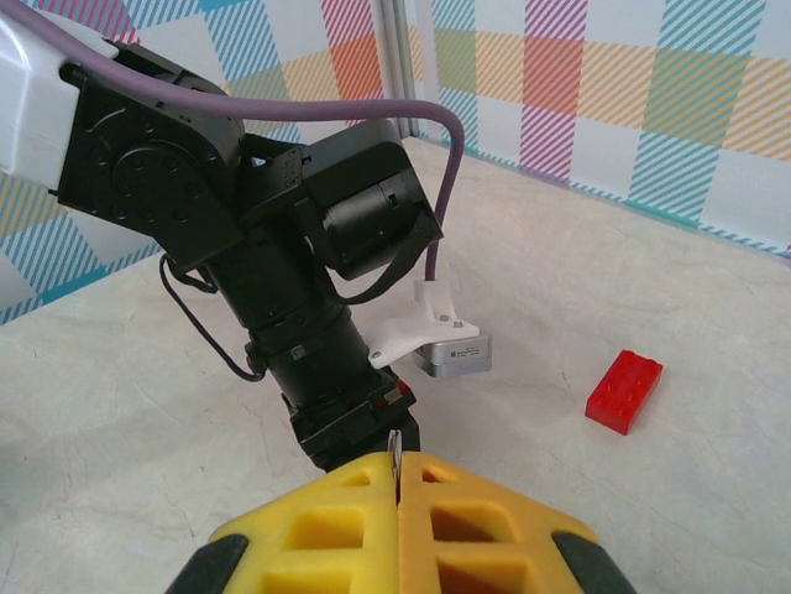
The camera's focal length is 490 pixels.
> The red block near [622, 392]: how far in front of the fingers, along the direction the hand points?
around 22.4 cm
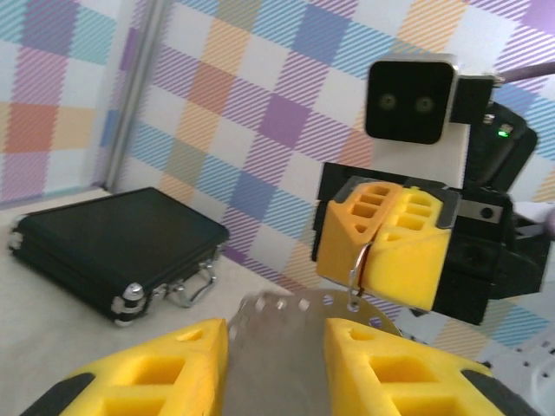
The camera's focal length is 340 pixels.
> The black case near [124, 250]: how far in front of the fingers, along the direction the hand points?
around 33.3 cm
